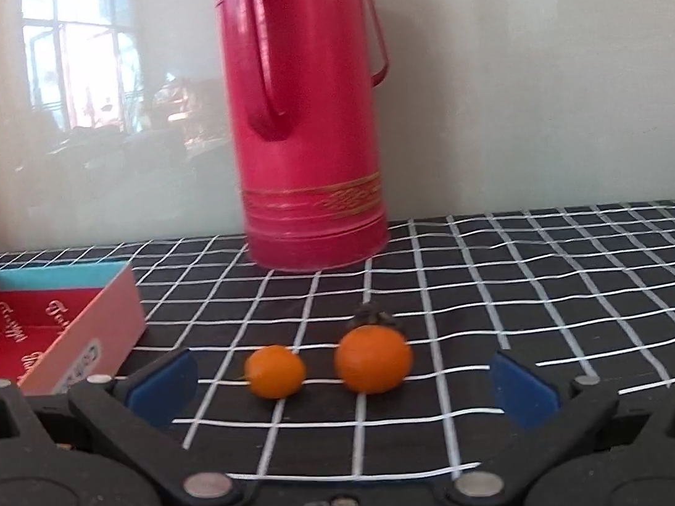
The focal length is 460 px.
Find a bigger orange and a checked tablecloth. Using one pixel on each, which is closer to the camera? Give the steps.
Bigger orange: at (372, 360), depth ≈ 23.4 cm
Checked tablecloth: at (604, 295), depth ≈ 30.9 cm
Comparison: 23.4 < 30.9
Closer: bigger orange
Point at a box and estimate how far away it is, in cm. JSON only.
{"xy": [5, 339], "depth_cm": 31.4}
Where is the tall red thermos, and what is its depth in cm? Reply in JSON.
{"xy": [305, 98], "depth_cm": 36.7}
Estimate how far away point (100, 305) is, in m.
0.264
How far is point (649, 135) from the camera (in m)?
0.490
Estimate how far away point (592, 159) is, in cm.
50.6
